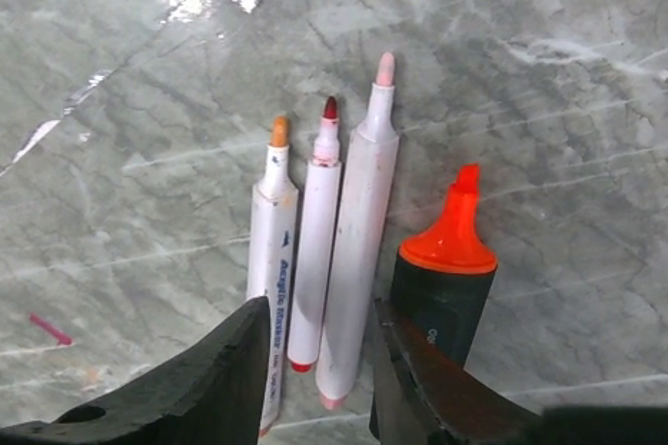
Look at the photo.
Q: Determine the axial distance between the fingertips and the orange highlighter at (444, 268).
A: about 10 mm
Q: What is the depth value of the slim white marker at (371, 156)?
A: about 143 mm
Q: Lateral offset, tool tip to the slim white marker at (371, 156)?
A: right: 13 mm
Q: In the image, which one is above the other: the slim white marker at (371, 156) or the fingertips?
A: the slim white marker at (371, 156)
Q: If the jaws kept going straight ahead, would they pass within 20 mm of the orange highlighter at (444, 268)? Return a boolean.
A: false
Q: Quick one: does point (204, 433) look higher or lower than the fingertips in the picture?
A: lower
